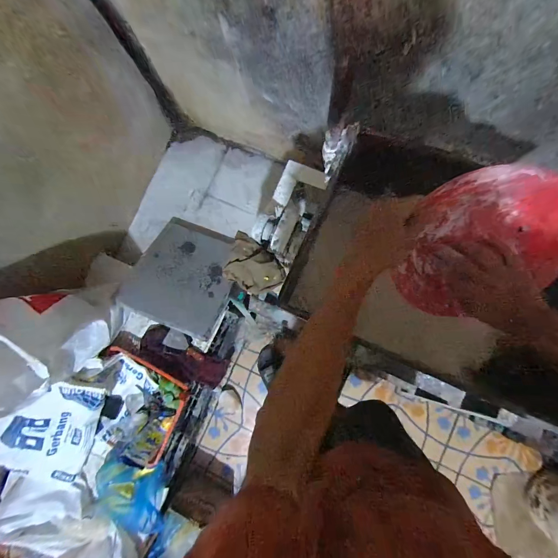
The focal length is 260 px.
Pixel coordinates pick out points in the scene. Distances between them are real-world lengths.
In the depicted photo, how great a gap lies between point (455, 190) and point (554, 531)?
152.5 centimetres

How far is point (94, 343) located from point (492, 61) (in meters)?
1.50

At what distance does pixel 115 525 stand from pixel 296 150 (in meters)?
1.73

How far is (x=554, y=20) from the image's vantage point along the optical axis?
0.48 m

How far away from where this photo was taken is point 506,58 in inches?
22.13

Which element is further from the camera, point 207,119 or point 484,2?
point 207,119

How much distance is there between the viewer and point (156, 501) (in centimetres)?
104.1

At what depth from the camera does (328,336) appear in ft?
4.07

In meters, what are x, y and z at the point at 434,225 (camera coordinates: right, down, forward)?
(0.217, -0.074, 0.369)

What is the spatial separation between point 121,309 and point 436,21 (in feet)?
4.45

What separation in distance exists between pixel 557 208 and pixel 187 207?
1.41 metres

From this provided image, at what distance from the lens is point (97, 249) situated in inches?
51.80

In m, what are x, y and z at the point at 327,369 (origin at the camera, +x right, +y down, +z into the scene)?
(0.218, 0.412, 1.203)

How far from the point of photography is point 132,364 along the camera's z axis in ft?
3.82

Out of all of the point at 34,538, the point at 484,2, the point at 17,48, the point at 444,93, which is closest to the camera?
the point at 484,2

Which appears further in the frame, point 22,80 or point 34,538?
point 34,538

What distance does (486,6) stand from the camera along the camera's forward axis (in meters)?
0.49

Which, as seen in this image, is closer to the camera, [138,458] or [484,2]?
[484,2]

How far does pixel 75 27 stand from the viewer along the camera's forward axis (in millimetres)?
908

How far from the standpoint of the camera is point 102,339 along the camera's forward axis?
1.10 metres

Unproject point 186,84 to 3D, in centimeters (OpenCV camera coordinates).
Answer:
(-38.9, -82.2, 111.7)

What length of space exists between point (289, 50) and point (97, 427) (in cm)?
151.6

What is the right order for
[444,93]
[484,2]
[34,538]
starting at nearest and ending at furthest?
[484,2], [444,93], [34,538]
